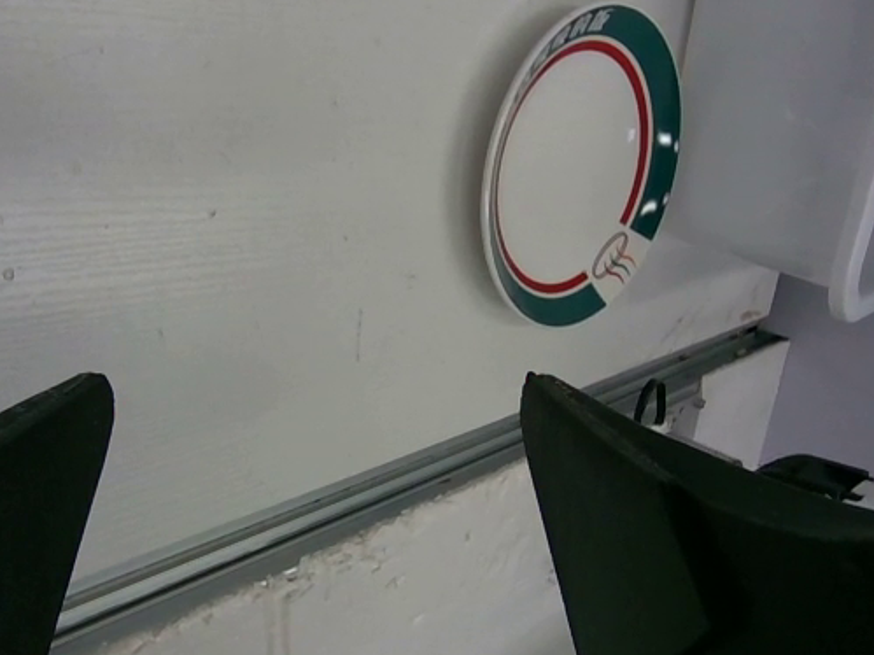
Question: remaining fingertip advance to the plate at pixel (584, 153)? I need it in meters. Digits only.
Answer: 0.278

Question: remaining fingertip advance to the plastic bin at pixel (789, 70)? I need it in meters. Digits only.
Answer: 0.293

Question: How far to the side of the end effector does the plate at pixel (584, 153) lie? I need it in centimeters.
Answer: right: 16.4

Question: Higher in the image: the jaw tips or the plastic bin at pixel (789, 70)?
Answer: the plastic bin at pixel (789, 70)

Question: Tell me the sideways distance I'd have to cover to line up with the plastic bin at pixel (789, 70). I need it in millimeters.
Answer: right: 280

